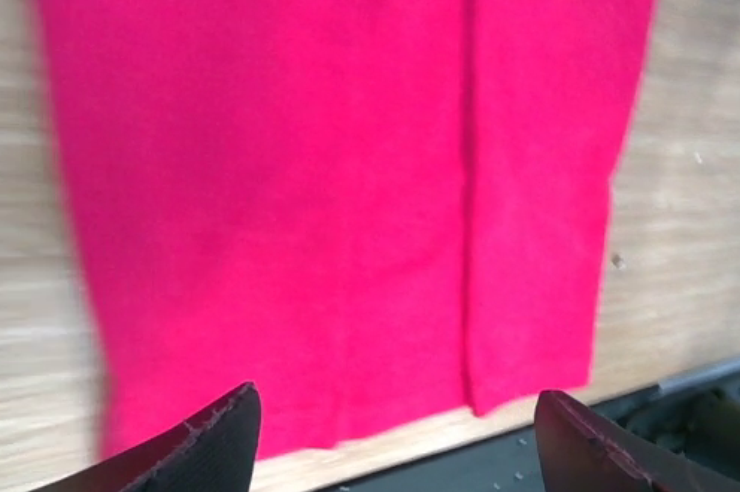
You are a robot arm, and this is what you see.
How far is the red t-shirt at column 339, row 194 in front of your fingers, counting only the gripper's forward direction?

105 mm

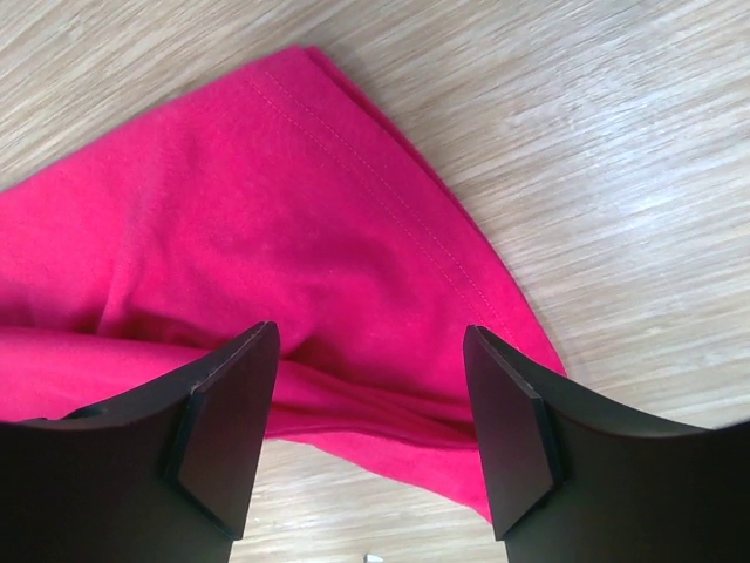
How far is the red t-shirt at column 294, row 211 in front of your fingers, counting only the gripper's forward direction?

55 mm

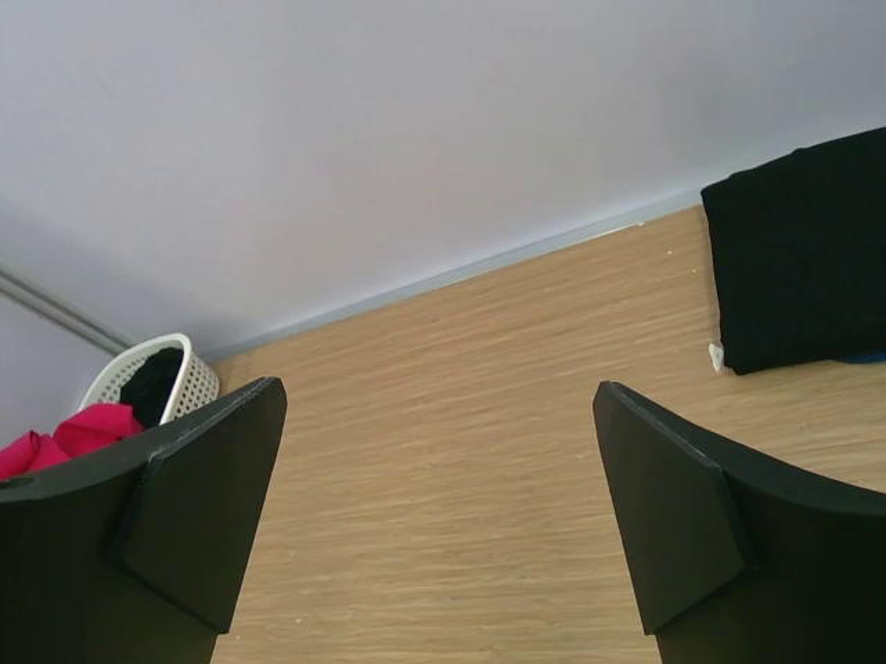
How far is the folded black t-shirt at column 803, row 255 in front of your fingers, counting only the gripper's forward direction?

255 mm

